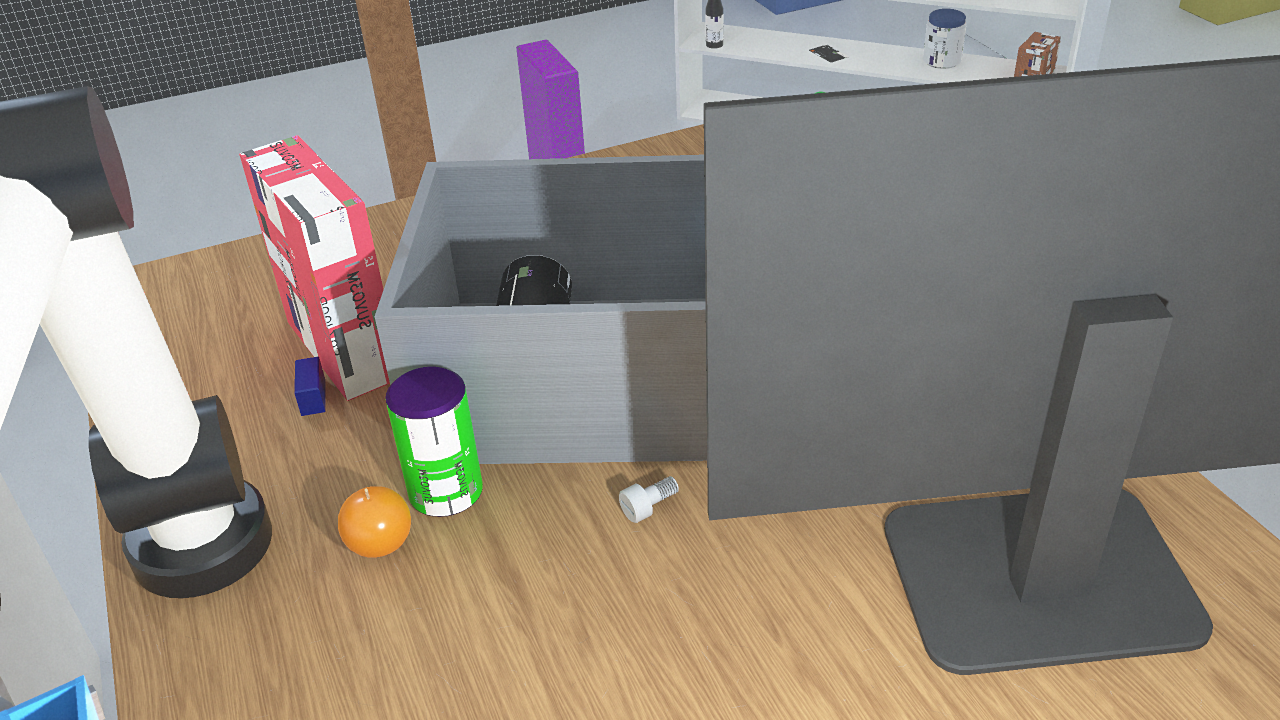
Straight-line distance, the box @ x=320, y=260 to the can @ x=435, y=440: 21.6 centimetres.
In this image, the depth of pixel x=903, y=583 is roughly 93.2 centimetres.
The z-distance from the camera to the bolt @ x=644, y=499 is 98.8 centimetres.
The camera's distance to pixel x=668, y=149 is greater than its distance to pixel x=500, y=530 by 51.6 centimetres.
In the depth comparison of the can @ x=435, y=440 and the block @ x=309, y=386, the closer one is the can.
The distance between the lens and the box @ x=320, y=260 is 104.9 centimetres.
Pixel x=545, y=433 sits 104.4 centimetres from the camera.
